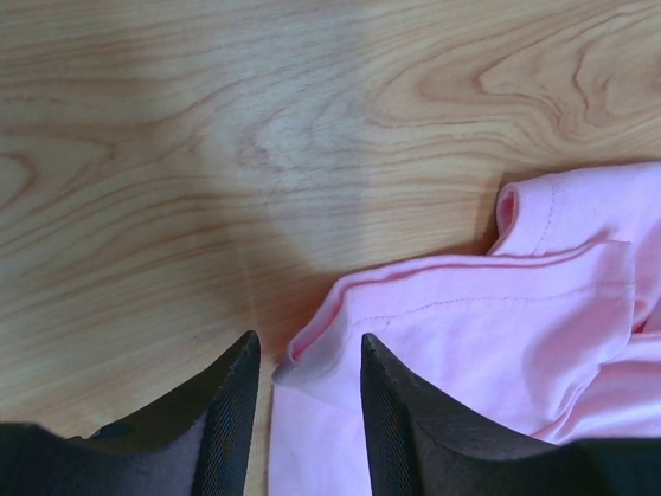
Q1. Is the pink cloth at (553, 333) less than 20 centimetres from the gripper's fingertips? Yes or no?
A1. Yes.

